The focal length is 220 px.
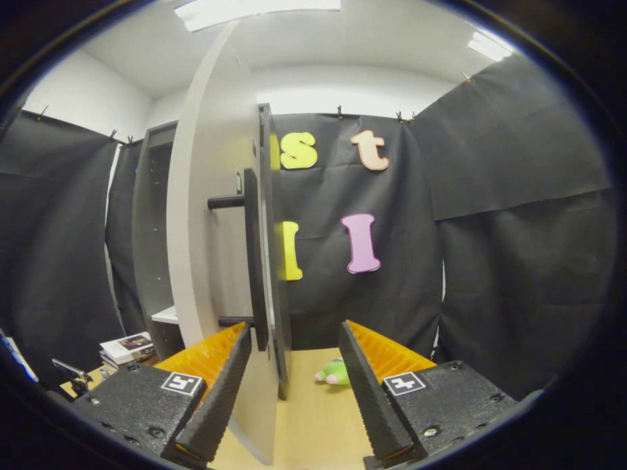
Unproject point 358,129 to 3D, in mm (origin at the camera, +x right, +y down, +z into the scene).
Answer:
(250, -635, 1010)

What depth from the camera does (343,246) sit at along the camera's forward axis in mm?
948

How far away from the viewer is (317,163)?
0.993 m

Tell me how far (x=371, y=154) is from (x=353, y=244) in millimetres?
512

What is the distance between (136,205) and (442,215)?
117.1 centimetres

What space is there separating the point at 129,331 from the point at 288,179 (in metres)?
1.224

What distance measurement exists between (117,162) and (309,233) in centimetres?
109.4

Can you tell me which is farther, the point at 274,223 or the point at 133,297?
the point at 133,297

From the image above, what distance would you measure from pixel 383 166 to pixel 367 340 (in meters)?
1.025

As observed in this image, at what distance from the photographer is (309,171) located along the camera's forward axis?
3.238ft

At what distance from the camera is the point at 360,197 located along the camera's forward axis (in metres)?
0.970

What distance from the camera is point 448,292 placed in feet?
2.890

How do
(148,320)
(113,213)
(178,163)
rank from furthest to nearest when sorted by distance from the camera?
(113,213) > (148,320) > (178,163)

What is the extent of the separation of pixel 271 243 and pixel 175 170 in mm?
380

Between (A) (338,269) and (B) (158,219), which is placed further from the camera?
(A) (338,269)

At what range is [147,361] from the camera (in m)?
0.493

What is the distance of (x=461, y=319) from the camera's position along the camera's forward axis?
77.2 cm

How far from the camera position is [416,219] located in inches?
37.35

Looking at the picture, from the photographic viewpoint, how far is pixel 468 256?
77.6 centimetres

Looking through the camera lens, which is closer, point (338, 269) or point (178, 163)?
point (178, 163)

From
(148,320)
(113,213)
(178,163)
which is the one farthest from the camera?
(113,213)

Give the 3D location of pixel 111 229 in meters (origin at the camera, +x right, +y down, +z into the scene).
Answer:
(-0.950, -0.039, 0.693)

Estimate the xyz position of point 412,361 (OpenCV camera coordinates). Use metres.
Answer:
(0.051, 0.070, 0.082)
